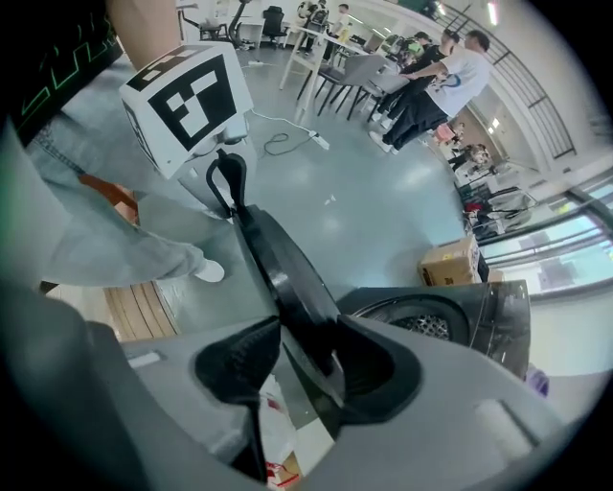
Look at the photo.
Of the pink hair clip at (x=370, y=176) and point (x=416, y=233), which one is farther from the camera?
No pink hair clip visible
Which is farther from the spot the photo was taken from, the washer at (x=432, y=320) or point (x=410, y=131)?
Point (x=410, y=131)
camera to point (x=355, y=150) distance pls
121.7 cm
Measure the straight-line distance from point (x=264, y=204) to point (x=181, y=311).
78.9 cm
